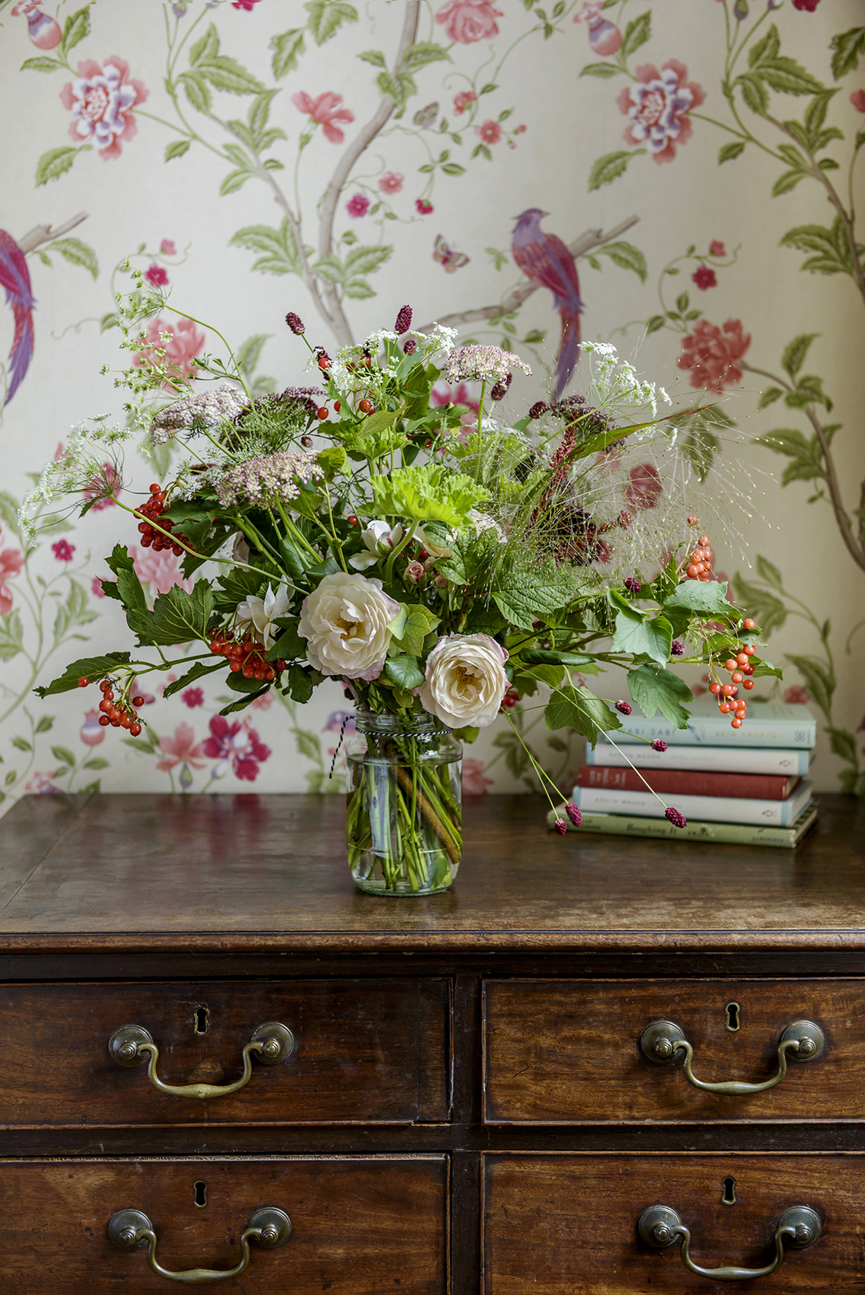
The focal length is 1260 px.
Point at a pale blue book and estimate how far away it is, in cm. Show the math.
Pixel: (720, 729)
Opposite edges: (598, 737), (816, 727)
Apparent size = √((816 - 598)² + (737 - 727)²) = 218 px
Actual size ≈ 19.7 cm
Depth = focal length × actual size / apparent size = 1260 × 19.7 / 218 = 113.9 cm
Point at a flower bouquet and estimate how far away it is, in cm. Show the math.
Pixel: (407, 562)
Opposite edges: (34, 495), (749, 624)
Apparent size = √((749 - 34)² + (624 - 495)²) = 727 px
Actual size ≈ 54.6 cm
Depth = focal length × actual size / apparent size = 1260 × 54.6 / 727 = 94.6 cm
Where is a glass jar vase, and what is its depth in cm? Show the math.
Pixel: (403, 804)
Opposite edges: (401, 716), (405, 894)
Apparent size = √((405 - 401)² + (894 - 716)²) = 178 px
Actual size ≈ 14.0 cm
Depth = focal length × actual size / apparent size = 1260 × 14.0 / 178 = 99.1 cm
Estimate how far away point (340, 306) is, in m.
1.251
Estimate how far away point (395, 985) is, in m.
0.948
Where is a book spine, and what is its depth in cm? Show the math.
Pixel: (689, 831)
Opposite edges: (546, 821), (801, 837)
Apparent size = √((801 - 546)² + (837 - 821)²) = 256 px
Actual size ≈ 22.9 cm
Depth = focal length × actual size / apparent size = 1260 × 22.9 / 256 = 112.7 cm
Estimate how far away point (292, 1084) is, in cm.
94.5
